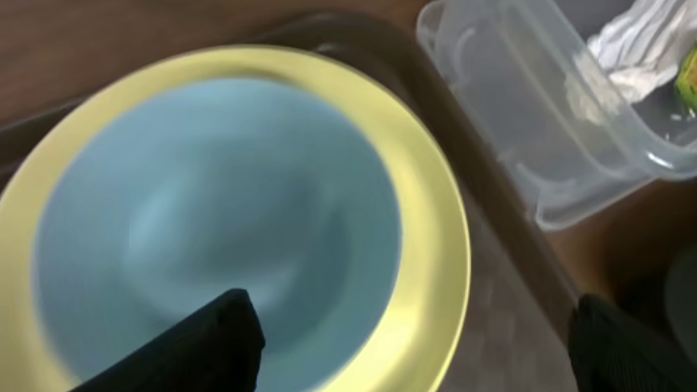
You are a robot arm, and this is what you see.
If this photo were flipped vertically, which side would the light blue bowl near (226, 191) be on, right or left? left
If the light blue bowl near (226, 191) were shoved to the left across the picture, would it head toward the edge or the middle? the edge
